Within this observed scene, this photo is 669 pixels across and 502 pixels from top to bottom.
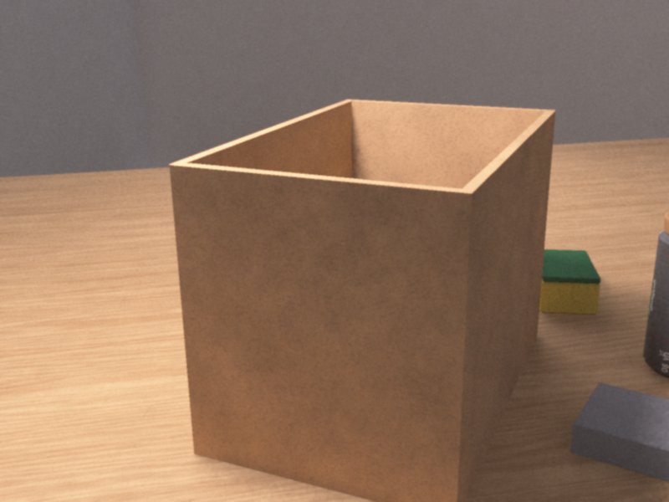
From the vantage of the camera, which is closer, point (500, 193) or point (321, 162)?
point (500, 193)

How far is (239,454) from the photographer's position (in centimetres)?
55.8

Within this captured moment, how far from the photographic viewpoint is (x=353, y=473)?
0.522 metres

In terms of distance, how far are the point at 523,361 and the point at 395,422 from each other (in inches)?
9.43

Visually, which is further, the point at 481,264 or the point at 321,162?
the point at 321,162

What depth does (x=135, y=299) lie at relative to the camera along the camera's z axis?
85.7 cm

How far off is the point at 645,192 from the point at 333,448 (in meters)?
0.917

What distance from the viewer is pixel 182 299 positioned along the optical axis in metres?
0.535

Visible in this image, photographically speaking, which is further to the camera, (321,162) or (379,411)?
(321,162)

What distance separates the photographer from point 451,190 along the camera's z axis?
434 millimetres

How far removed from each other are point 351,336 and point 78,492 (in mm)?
224

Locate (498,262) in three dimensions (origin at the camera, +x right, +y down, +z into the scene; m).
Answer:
(0.112, 0.008, 0.526)

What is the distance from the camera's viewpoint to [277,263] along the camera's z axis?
1.619ft

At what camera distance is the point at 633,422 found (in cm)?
56.4

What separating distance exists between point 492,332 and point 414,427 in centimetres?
9.2

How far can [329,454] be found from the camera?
1.721 ft

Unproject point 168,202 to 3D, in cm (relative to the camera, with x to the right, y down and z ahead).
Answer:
(-26.3, -7.6, 122.9)
